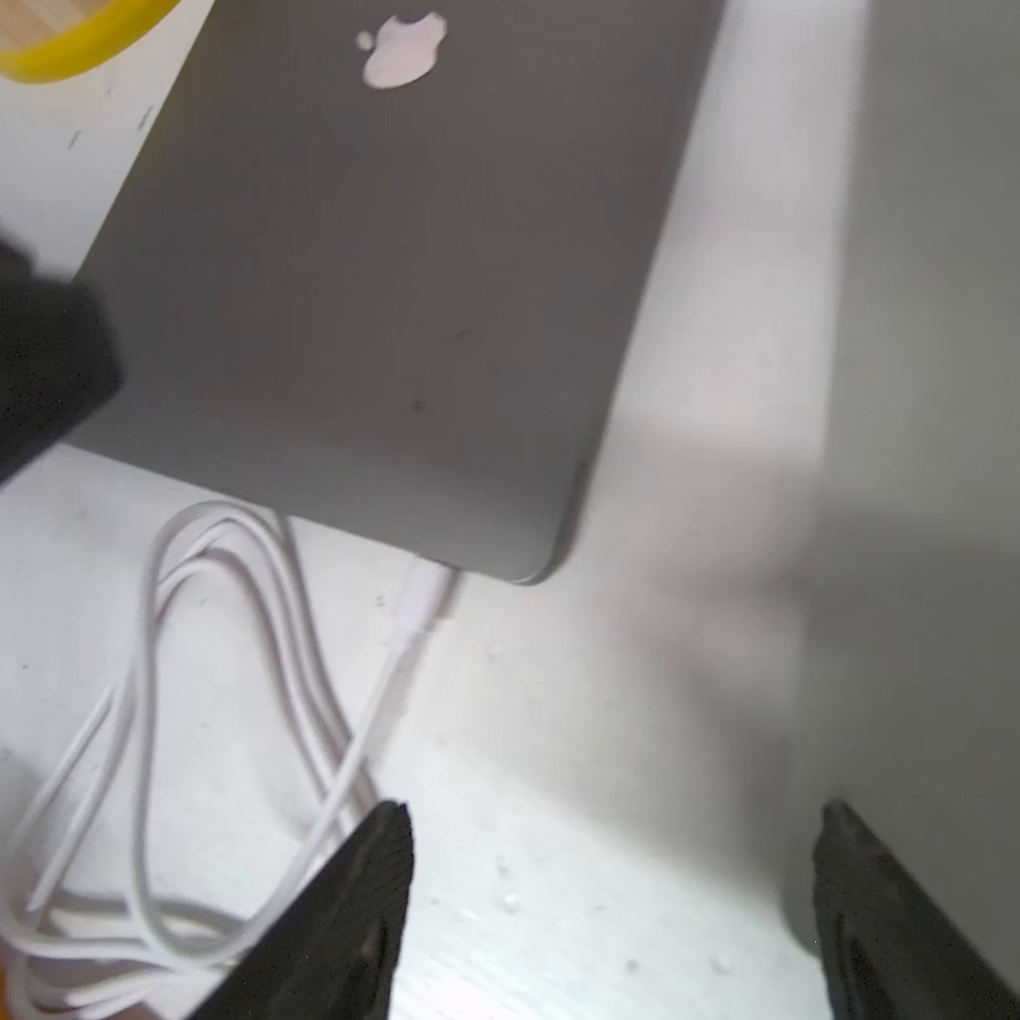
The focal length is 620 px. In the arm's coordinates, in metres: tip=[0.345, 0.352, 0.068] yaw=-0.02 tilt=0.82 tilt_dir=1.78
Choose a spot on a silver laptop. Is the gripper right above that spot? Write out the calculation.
Silver laptop: at (367, 266)
Spot straight below the gripper: (660, 791)
Gap right in the picture: about -0.088 m
Gap up in the picture: about 0.138 m
Picture right, in the arm's axes = (cos(yaw), sin(yaw)) = (cos(-0.02), sin(-0.02)) = (1.000, -0.020)
Picture up, in the arm's axes = (-sin(yaw), cos(yaw)) = (0.020, 1.000)
Move = gap right * picture right + gap up * picture up = -0.088 * (1.000, -0.020) + 0.138 * (0.020, 1.000) = (-0.085, 0.140) m
Target = tip + move = (0.345, 0.352) + (-0.085, 0.140) = (0.260, 0.492) m
Distance to move = sqrt((-0.085)^2 + 0.140^2) = 0.164 m
Lined up (within 0.02 m)? 0.164 >= 0.02, so no
